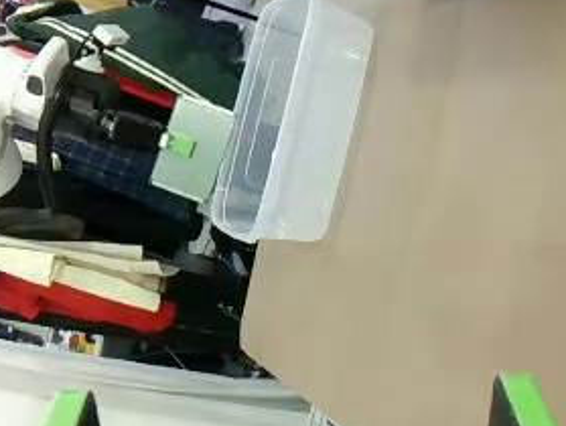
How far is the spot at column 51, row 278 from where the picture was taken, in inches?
77.2 inches
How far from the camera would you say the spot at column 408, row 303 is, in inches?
28.3 inches
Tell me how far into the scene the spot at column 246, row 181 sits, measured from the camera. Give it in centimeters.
102.4 centimeters
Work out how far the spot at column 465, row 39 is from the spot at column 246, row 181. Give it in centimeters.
40.9 centimeters
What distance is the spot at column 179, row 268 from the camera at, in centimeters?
222.3 centimeters
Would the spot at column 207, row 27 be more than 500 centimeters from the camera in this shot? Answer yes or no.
no
